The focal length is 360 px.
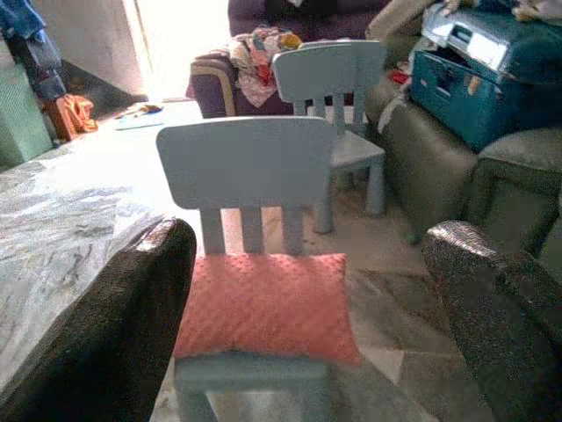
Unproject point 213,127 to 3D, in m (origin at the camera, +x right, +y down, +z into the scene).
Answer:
(-0.136, -0.160, 0.703)

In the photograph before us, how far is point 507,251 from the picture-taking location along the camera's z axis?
0.08 metres

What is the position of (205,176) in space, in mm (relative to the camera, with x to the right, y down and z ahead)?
(-161, -68, 738)

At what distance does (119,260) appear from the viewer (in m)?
0.07

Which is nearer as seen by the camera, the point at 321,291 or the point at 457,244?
the point at 457,244

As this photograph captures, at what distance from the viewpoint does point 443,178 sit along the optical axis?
96.1 cm

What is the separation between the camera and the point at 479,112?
0.89 metres

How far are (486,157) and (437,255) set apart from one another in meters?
0.82

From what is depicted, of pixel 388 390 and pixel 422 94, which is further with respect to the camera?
pixel 422 94

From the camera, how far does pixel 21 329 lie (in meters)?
1.11

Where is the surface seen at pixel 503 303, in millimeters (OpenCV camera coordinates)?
(43, 18, 70)

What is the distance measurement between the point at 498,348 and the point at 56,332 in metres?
0.08

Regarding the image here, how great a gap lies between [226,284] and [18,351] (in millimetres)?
793

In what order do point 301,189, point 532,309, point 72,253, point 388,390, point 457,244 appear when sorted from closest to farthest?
point 532,309 < point 457,244 < point 301,189 < point 388,390 < point 72,253

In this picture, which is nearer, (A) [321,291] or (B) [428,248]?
(B) [428,248]

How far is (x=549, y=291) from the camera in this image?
0.07 meters

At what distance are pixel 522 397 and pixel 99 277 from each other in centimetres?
8.3

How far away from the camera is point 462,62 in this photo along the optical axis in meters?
0.99

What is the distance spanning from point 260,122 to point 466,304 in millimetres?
649

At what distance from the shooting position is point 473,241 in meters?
0.08

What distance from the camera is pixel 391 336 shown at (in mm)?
1008

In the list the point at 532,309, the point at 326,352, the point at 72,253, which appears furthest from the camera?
the point at 72,253

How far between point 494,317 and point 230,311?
1.985ft
